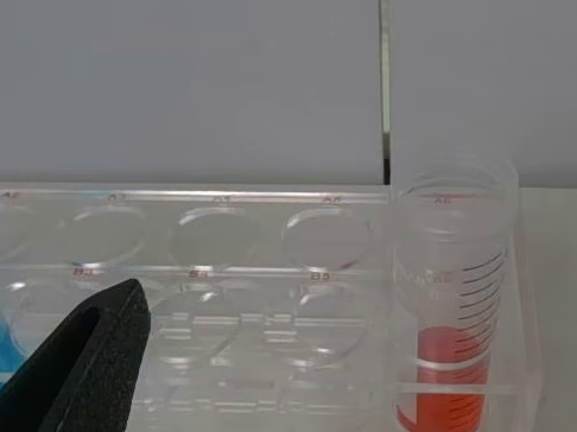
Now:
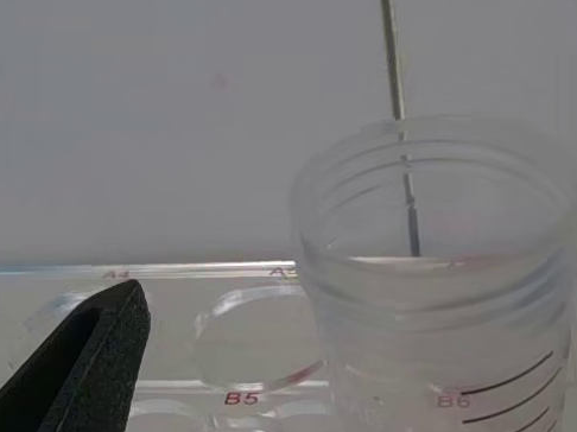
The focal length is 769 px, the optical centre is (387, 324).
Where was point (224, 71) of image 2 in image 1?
[257, 39]
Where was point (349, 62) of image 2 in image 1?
[352, 38]
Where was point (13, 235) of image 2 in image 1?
[73, 153]
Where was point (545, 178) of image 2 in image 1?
[488, 128]
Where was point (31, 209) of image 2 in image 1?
[91, 133]
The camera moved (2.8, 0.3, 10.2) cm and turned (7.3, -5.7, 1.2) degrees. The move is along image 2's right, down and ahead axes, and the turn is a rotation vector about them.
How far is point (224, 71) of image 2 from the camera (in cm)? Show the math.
Same point in image 1: (257, 39)
Lens distortion: small
With the camera's turn undone = (257, 39) rotated by (-7.3, 5.7, -1.2) degrees = (333, 150)
Disparity in x = 333 - 224 = 109 px
Pixels from centre = 333 - 387 = -54 px
Depth = (focal length * move right - pixels from centre * move ahead) / disparity = (769 * 2.8 - (-54) * 10.2) / 109 = (2153.2 - (-550.8)) / 109 = 2704 / 109 = 24.8 cm
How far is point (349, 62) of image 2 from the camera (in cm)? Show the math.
Same point in image 1: (352, 38)
Lens distortion: small
With the camera's turn undone = (352, 38) rotated by (-7.3, 5.7, -1.2) degrees = (424, 145)
Disparity in y = 145 - 62 = 83 px
Pixels from centre = 145 - 324 = -179 px
Depth = (focal length * move down - pixels from centre * move ahead) / disparity = (769 * 0.3 - (-179) * 10.2) / 83 = (230.7 - (-1825.8)) / 83 = 2056.5 / 83 = 24.8 cm
